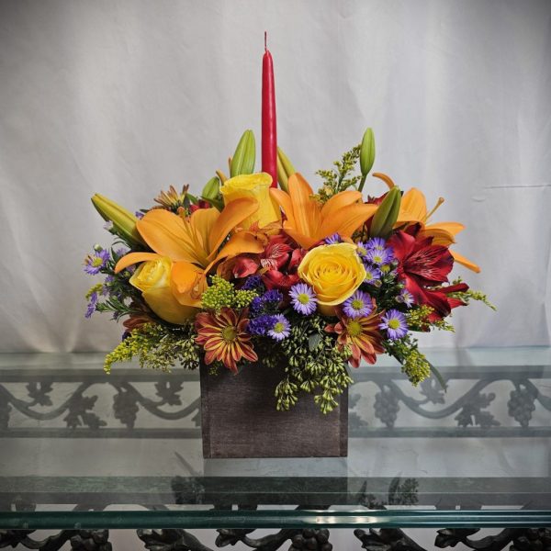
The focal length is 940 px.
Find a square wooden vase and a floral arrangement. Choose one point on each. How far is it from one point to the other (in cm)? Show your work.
Square wooden vase: at (263, 422), depth ≈ 88.1 cm
Floral arrangement: at (280, 275), depth ≈ 81.2 cm
Gap across the image ≈ 13.9 cm
Depth gap = 88.1 − 81.2 = 6.9 cm
Total distance = √(gap across the image² + depth gap²) = √(13.9² + 6.9²) = 15.5 cm
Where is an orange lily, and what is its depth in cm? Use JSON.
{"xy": [194, 246], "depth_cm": 85.1}
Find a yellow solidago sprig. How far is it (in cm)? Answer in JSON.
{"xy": [157, 348], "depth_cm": 87.5}
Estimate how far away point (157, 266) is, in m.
0.82
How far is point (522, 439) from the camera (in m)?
1.01
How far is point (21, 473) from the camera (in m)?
0.92
